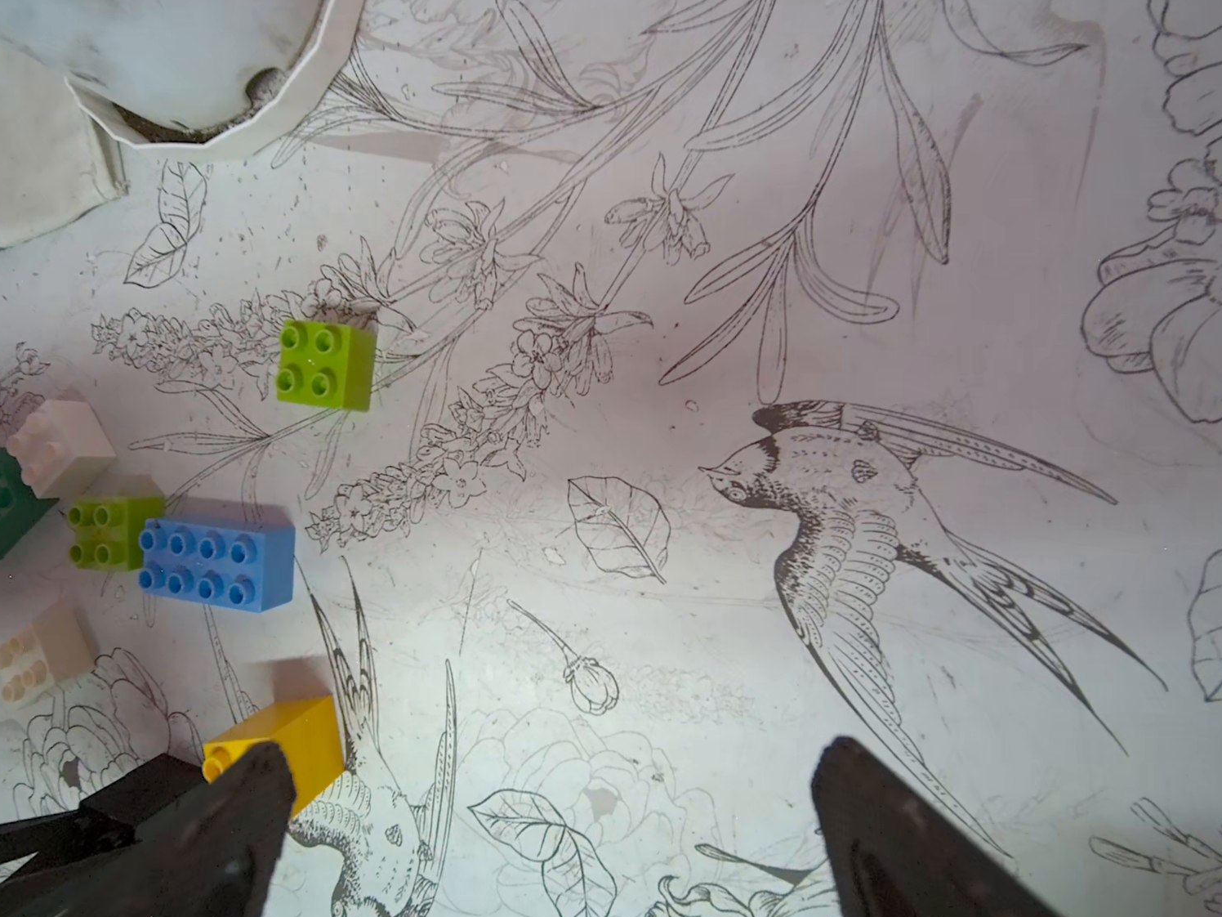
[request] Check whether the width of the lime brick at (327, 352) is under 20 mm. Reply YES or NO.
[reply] NO.
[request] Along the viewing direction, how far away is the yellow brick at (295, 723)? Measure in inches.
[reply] 8.8 in.
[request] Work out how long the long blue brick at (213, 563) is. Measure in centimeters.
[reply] 6.7 cm.
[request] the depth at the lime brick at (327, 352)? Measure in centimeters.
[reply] 21.6 cm.
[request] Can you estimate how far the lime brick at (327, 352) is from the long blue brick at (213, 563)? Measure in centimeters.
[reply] 10.1 cm.
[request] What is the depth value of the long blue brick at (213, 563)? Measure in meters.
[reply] 0.236 m.
